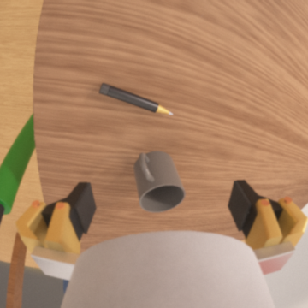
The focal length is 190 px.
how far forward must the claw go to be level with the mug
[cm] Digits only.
19.6

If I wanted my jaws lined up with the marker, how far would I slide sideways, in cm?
left: 4.2

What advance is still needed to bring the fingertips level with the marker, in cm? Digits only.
20.8

